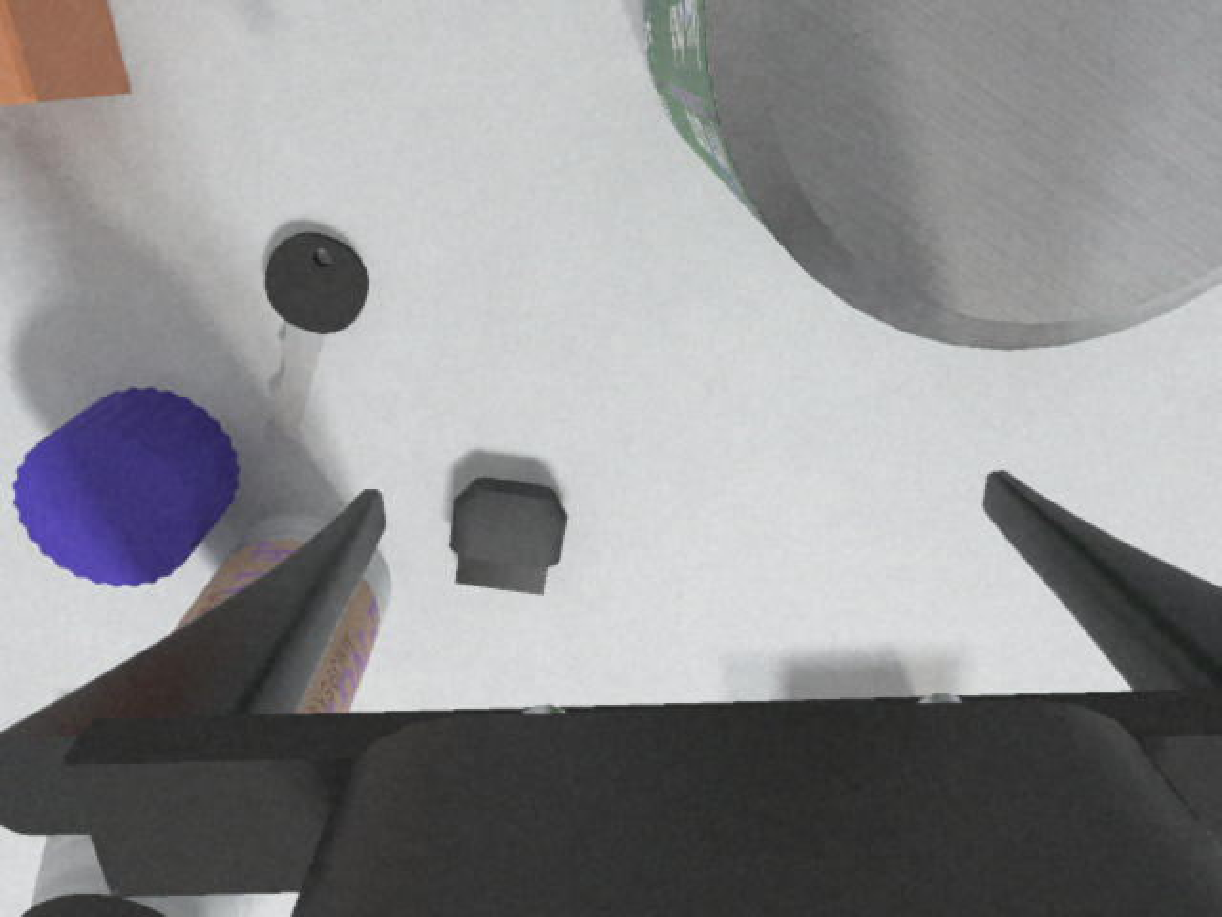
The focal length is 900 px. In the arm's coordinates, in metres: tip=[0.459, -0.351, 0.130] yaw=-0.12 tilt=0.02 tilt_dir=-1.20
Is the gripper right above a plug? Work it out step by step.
Plug: pixel (506, 535)
Going straight down, the gripper lands at: (653, 341)
Offset right in the image ≈ -0.038 m
Offset up in the image ≈ -0.046 m
Image right, in the arm's axes = (cos(yaw), sin(yaw)) = (cos(-0.12), sin(-0.12)) = (0.993, -0.120)
Image up, in the arm's axes = (-sin(yaw), cos(yaw)) = (0.120, 0.993)
Move = offset right * image right + offset up * image up = -0.038 * (0.993, -0.120) + (-0.046) * (0.120, 0.993) = (-0.043, -0.041) m
New position = tip + move = (0.459, -0.351) + (-0.043, -0.041) = (0.416, -0.392) m
Length of the move = sqrt((-0.043)^2 + (-0.041)^2) = 0.059 m
Lined up (within 0.02 m)? 0.059 >= 0.02, so no
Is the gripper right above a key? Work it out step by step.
Key: pixel (310, 316)
Going straight down, the gripper lands at: (653, 341)
Offset right in the image ≈ -0.080 m
Offset up in the image ≈ 0.010 m
Image right, in the arm's axes = (cos(yaw), sin(yaw)) = (cos(-0.12), sin(-0.12)) = (0.993, -0.120)
Image up, in the arm's axes = (-sin(yaw), cos(yaw)) = (0.120, 0.993)
Move = offset right * image right + offset up * image up = -0.080 * (0.993, -0.120) + 0.010 * (0.120, 0.993) = (-0.078, 0.020) m
New position = tip + move = (0.459, -0.351) + (-0.078, 0.020) = (0.381, -0.331) m
Length of the move = sqrt((-0.078)^2 + 0.020^2) = 0.081 m
Lined up (within 0.02 m)? 0.081 >= 0.02, so no
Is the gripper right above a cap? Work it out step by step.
Cap: pixel (126, 488)
Going straight down, the gripper lands at: (653, 341)
Offset right in the image ≈ -0.118 m
Offset up in the image ≈ -0.021 m
Image right, in the arm's axes = (cos(yaw), sin(yaw)) = (cos(-0.12), sin(-0.12)) = (0.993, -0.120)
Image up, in the arm's axes = (-sin(yaw), cos(yaw)) = (0.120, 0.993)
Move = offset right * image right + offset up * image up = -0.118 * (0.993, -0.120) + (-0.021) * (0.120, 0.993) = (-0.120, -0.007) m
New position = tip + move = (0.459, -0.351) + (-0.120, -0.007) = (0.339, -0.358) m
Length of the move = sqrt((-0.120)^2 + (-0.007)^2) = 0.120 m
Lined up (within 0.02 m)? 0.120 >= 0.02, so no
